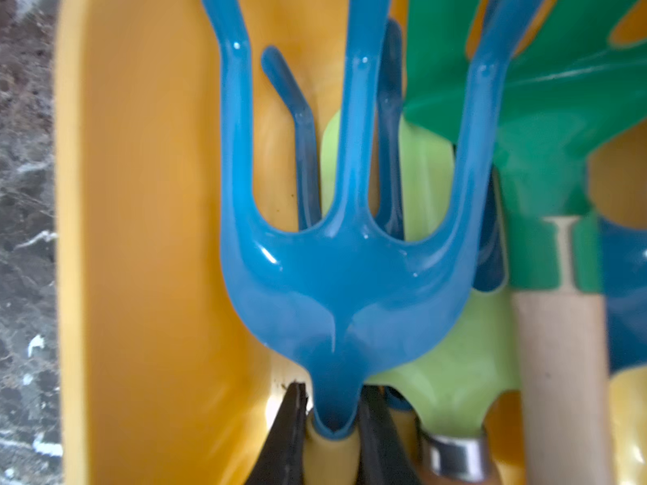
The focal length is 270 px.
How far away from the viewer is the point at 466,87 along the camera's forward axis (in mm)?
69

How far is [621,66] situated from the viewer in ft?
0.201

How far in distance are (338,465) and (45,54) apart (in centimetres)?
20.5

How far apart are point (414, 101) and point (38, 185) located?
0.585 ft

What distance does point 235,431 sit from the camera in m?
0.100

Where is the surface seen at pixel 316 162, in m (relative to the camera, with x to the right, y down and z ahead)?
(-0.003, -0.029, 0.105)

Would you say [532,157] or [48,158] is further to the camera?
[48,158]

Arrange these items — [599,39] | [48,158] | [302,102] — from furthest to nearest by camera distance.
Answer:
[48,158], [302,102], [599,39]

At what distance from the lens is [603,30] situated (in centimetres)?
6.1

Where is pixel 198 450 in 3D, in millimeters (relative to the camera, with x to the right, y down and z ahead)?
(-38, 59, 82)

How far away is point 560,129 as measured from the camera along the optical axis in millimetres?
64

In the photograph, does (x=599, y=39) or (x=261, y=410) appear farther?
(x=261, y=410)

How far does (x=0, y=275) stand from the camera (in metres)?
0.141

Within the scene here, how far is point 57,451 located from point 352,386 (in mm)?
175

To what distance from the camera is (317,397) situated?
72 millimetres

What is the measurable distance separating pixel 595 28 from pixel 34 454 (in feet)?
0.898

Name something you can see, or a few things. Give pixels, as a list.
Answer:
- hand rake (340,273)

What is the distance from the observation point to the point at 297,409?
7.8cm
